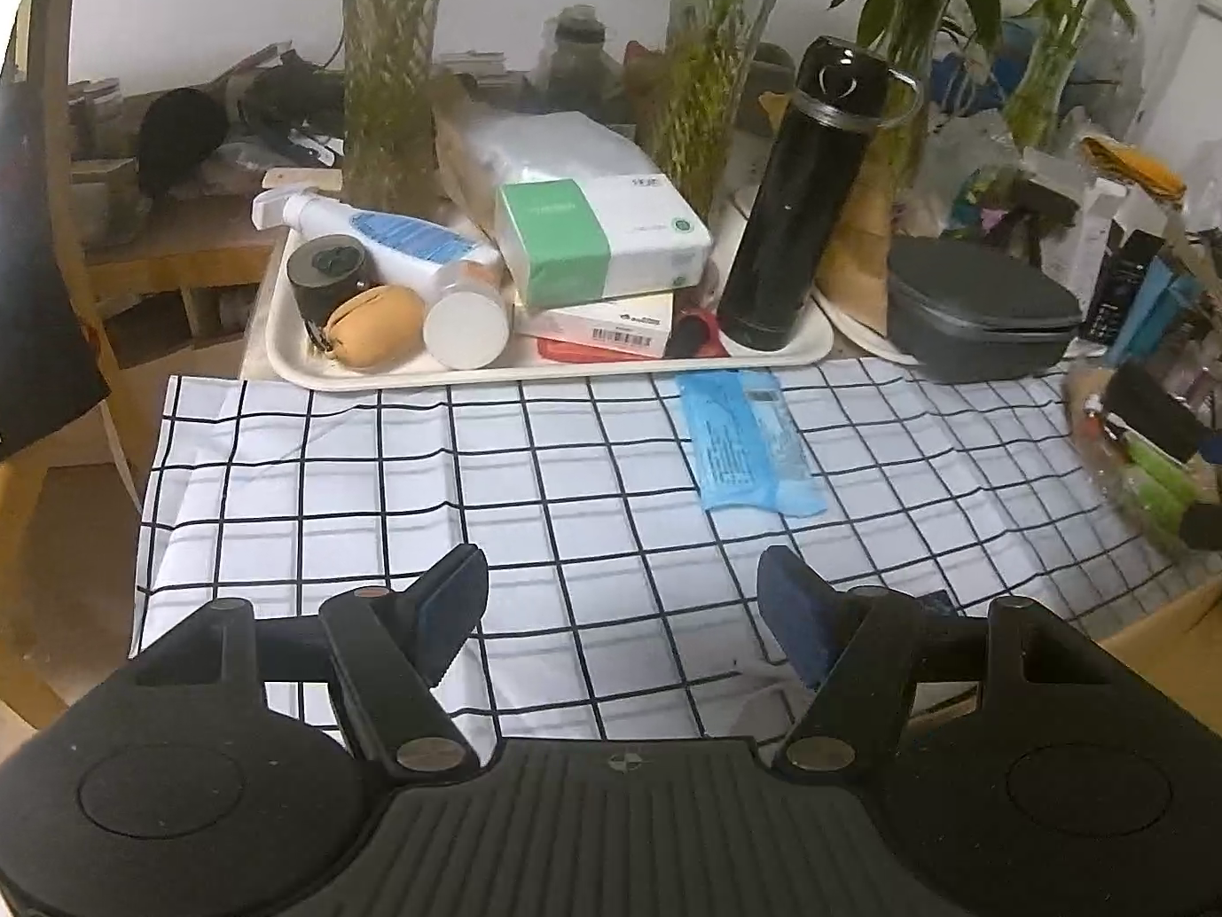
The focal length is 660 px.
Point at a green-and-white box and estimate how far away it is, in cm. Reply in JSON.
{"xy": [598, 242], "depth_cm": 42.1}
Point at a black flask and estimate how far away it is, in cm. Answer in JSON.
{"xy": [807, 197], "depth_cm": 42.8}
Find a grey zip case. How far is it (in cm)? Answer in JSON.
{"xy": [975, 309], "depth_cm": 47.7}
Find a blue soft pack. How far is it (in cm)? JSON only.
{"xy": [744, 442], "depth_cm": 41.5}
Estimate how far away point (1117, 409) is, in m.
0.520
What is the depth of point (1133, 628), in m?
0.158
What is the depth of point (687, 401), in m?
0.441
